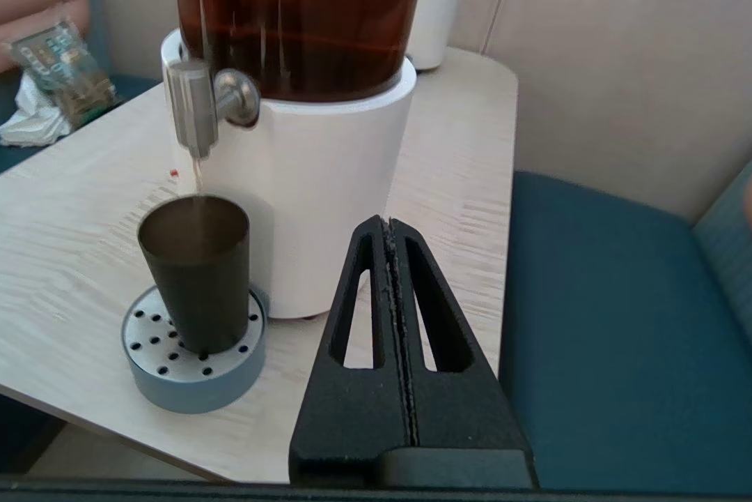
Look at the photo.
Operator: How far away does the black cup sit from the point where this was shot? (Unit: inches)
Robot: 13.3
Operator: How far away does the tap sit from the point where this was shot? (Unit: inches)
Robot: 11.6
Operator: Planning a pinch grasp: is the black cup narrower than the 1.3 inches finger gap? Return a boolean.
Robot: false
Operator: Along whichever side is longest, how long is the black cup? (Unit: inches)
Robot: 4.9
